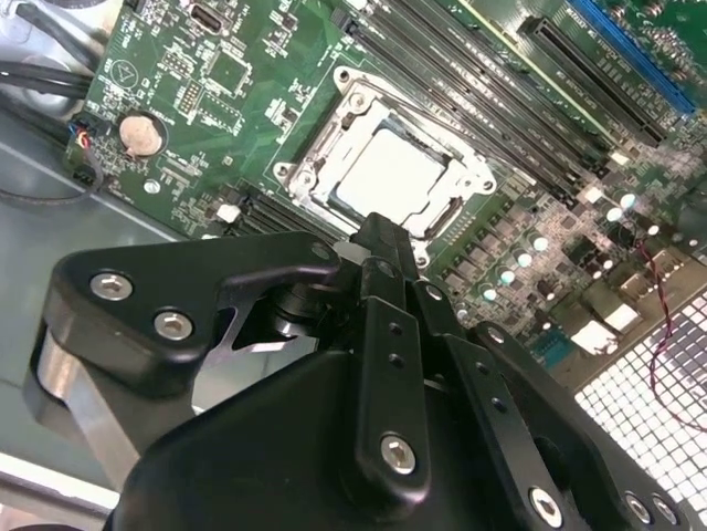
depth gap the surface at (135, 47) vs the surface at (297, 321): 9 cm
the surface at (433, 267) or the surface at (286, 38) nearer camera: the surface at (286, 38)
closer to viewer the surface at (594, 228) vs the surface at (454, 325): the surface at (454, 325)
the surface at (433, 267) / the surface at (594, 228) distance: 9 cm
